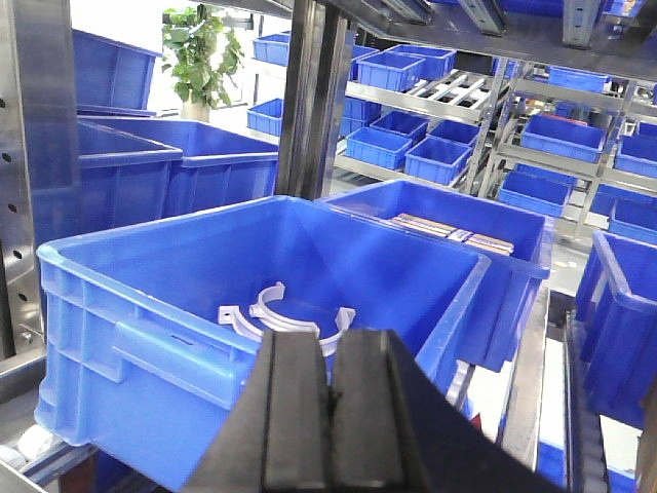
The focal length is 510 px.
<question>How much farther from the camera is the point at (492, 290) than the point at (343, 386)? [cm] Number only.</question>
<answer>60.0</answer>
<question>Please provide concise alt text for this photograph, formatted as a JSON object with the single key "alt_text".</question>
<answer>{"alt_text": "A dark gripper in front of a large blue bin, with racks of smaller blue bins behind it."}</answer>
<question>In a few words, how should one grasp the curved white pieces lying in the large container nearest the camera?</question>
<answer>Gently, one at a time</answer>
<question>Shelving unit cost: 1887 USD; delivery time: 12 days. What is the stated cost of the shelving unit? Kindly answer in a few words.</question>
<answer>1887 USD</answer>
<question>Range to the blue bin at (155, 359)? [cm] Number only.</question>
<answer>35.2</answer>
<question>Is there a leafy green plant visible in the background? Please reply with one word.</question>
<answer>Yes</answer>
